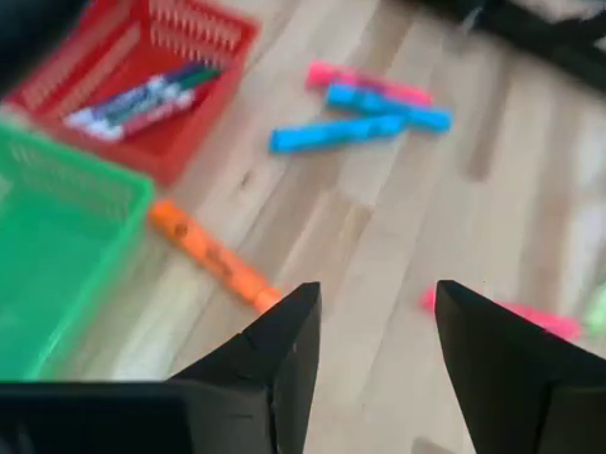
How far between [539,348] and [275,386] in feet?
0.144

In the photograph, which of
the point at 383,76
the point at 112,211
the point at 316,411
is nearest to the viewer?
the point at 316,411

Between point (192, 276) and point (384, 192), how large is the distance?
0.168 metres

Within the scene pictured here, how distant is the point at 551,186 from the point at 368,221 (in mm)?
201

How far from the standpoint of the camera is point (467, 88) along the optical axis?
42.2cm

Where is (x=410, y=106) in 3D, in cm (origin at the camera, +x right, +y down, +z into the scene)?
(10.1, -11.3, 37.5)

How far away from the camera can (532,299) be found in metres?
0.321

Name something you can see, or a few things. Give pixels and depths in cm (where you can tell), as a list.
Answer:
- pink marker (532, 314)
- orange marker (211, 256): 28.1 cm

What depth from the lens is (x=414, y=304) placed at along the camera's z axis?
304 mm

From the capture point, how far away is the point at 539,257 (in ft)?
1.117

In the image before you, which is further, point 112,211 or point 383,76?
point 383,76

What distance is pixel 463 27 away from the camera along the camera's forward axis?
1.502 feet

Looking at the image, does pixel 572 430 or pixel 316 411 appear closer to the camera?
pixel 572 430

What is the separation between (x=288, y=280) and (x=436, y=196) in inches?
6.05

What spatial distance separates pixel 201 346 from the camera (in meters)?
0.269

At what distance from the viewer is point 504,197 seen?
0.364 m

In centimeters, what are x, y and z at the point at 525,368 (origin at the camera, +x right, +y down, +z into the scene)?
(3.5, 2.2, 6.1)

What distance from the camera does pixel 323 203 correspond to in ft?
1.085
